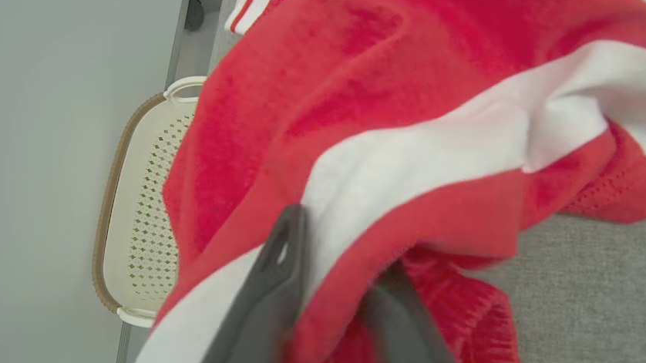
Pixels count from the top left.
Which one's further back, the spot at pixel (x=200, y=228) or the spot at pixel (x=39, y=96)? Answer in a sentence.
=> Given the spot at pixel (x=200, y=228) and the spot at pixel (x=39, y=96), the farther one from the lens is the spot at pixel (x=39, y=96).
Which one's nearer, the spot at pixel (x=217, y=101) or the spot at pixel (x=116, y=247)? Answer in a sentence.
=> Of the two, the spot at pixel (x=217, y=101) and the spot at pixel (x=116, y=247), the one nearest the camera is the spot at pixel (x=217, y=101).
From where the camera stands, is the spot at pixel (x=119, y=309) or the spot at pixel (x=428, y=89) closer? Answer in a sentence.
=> Looking at the spot at pixel (x=119, y=309) and the spot at pixel (x=428, y=89), the camera sits closer to the spot at pixel (x=428, y=89).
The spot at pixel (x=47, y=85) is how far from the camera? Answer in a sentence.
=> Seen from the camera, the spot at pixel (x=47, y=85) lies at a depth of 43.6cm.
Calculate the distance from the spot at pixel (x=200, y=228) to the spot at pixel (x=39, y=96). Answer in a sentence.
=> From the spot at pixel (x=200, y=228) to the spot at pixel (x=39, y=96) it is 44.0cm.
